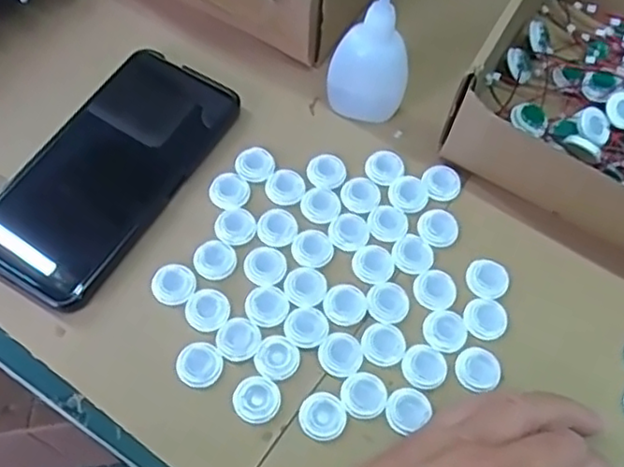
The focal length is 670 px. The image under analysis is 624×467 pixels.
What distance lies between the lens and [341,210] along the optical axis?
38.2cm

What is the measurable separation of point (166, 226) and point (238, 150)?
2.55 inches

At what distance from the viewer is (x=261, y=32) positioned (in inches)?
16.17

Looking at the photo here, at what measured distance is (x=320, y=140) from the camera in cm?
40.7

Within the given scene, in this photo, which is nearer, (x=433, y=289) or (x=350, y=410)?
(x=350, y=410)

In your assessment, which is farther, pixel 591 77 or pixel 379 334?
pixel 591 77

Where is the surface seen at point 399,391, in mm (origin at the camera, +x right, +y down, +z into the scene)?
(44, 79, 335)

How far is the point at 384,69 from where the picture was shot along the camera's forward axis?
38.0cm

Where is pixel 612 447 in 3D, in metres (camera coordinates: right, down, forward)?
(0.148, 0.106, 0.334)

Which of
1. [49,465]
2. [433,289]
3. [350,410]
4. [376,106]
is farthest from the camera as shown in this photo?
[49,465]

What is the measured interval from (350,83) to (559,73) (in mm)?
143

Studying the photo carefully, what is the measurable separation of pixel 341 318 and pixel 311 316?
1.6cm

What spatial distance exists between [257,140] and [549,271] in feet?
0.61

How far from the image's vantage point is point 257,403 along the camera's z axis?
32.8cm

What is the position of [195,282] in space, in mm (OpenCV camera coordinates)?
(-62, 26, 355)

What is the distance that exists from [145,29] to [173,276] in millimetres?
176

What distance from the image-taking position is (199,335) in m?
0.34

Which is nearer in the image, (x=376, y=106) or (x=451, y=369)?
(x=451, y=369)

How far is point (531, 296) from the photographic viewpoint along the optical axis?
372mm

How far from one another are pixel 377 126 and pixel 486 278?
116 millimetres

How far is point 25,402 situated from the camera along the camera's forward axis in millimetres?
772

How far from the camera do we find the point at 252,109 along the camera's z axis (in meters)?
0.41

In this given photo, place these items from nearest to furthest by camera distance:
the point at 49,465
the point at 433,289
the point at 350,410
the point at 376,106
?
the point at 350,410, the point at 433,289, the point at 376,106, the point at 49,465
